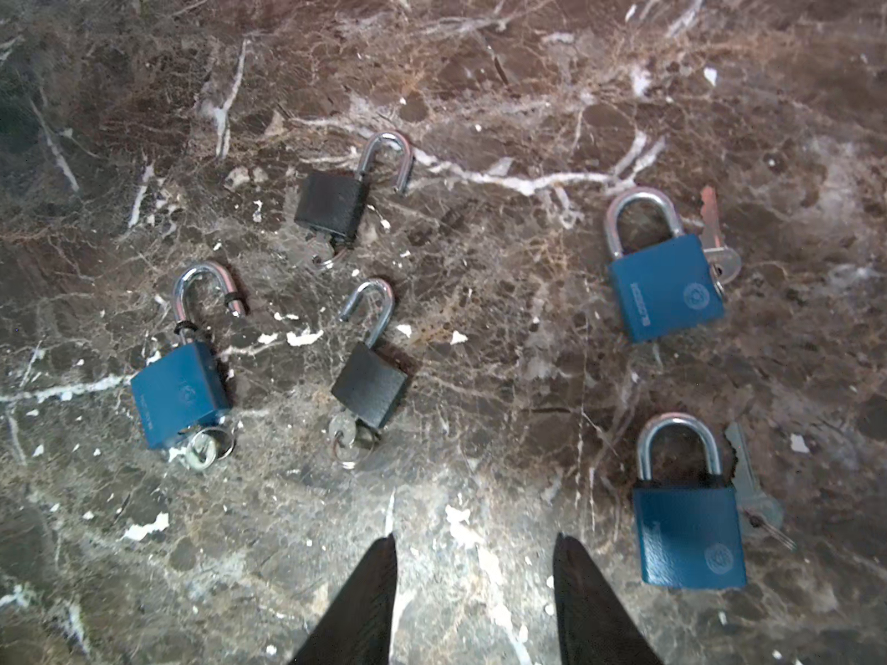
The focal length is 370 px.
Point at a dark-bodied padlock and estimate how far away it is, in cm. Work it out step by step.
Pixel: (684, 518)
Opposite edges: (634, 508), (734, 496)
Apparent span = sqrt((734 - 634)**2 + (508 - 496)**2) = 101 px
Actual span ~ 3.7 cm
Distance = focal length * actual span / apparent span = 370 * 3.7 / 101 = 13.6 cm
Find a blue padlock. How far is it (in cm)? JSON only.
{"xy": [178, 389], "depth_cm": 19.5}
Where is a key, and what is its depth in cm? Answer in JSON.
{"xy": [754, 502], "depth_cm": 15.2}
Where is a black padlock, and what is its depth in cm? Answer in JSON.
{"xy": [329, 211], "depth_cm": 19.2}
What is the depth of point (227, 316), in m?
0.21
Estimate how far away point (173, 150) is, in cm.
23.1
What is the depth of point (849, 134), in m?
0.16
